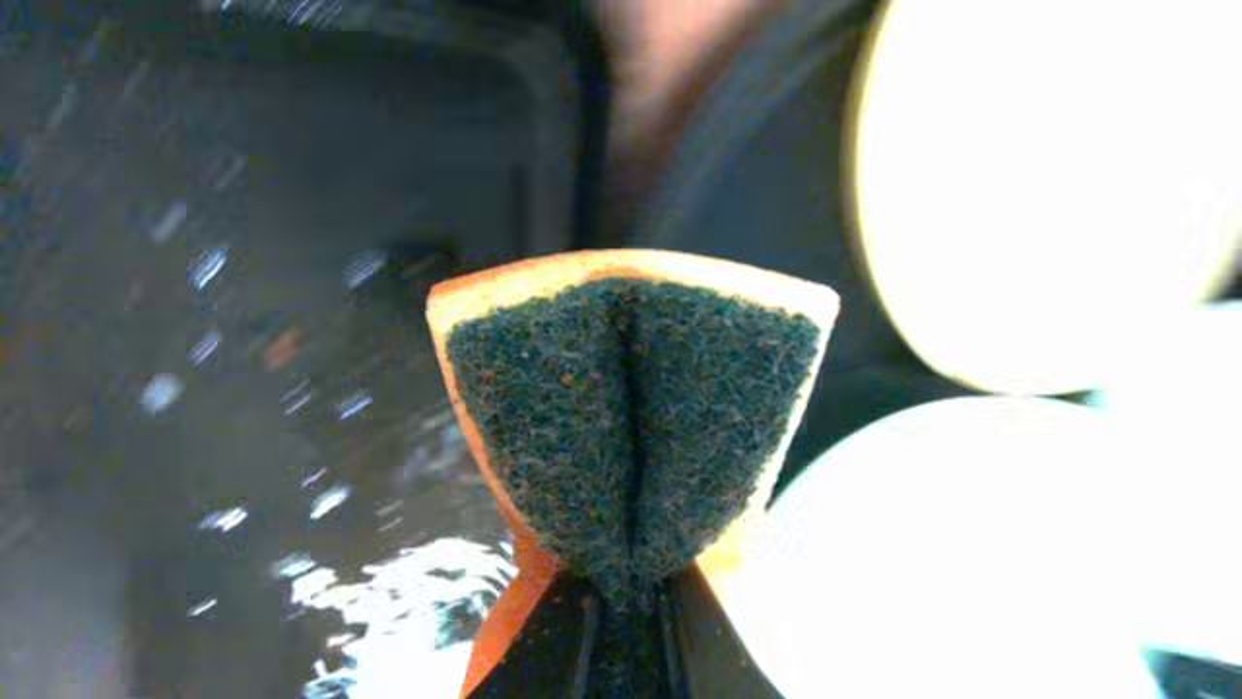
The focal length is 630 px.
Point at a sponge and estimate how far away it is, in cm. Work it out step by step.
Location: (631, 358)
Endpoints: (450, 396), (759, 507)
Size in pixels = √((759 − 450)² + (507 − 396)²) = 328 px
Real size ≈ 4.4 cm
Depth = focal length × real size / size in pixels = 630 × 4.4 / 328 = 8.5 cm
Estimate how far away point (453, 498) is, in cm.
19.0
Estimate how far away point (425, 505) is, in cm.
18.7
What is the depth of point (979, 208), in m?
0.242
